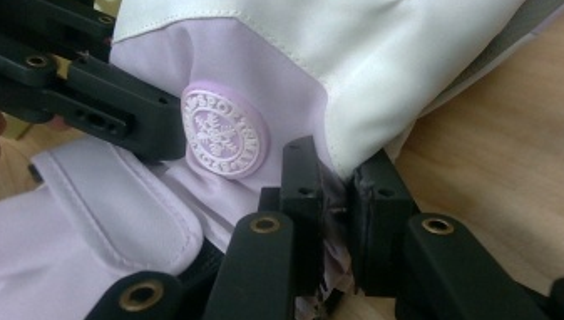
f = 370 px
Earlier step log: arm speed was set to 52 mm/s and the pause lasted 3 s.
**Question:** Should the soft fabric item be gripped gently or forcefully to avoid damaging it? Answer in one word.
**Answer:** Gently

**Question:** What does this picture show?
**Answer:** Black mechanical grippers are handling a white and lavender fabric item with a round raised badge, above a wood-grain surface.

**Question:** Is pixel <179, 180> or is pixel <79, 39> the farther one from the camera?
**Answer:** pixel <79, 39>

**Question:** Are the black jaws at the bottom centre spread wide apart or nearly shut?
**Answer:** Nearly shut

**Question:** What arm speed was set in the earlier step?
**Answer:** 52 mm/s

